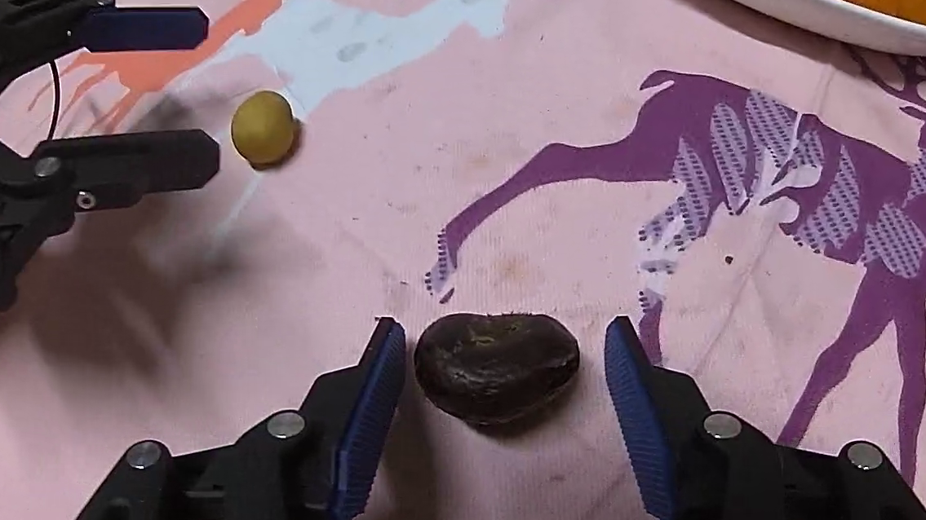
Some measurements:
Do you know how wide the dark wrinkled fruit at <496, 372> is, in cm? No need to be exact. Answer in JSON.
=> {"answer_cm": 4}
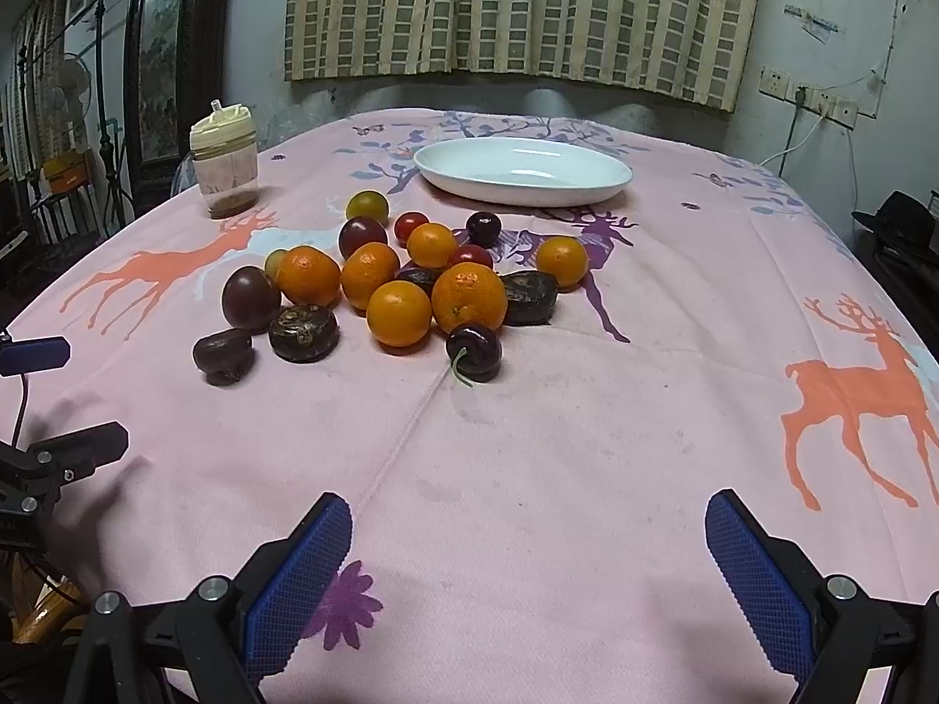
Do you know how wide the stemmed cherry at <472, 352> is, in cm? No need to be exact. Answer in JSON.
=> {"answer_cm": 3}
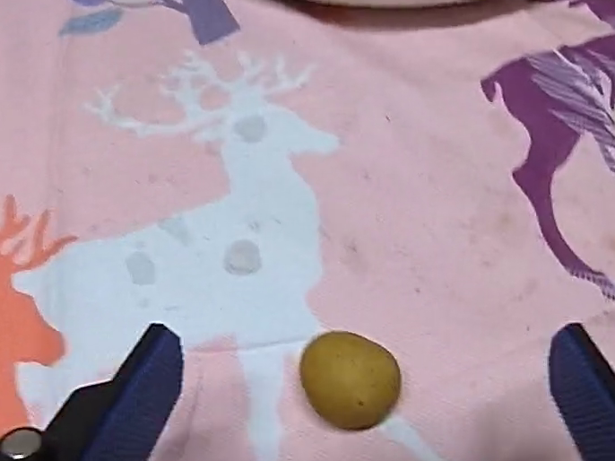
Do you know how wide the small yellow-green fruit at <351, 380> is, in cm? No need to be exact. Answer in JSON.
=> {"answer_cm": 3}
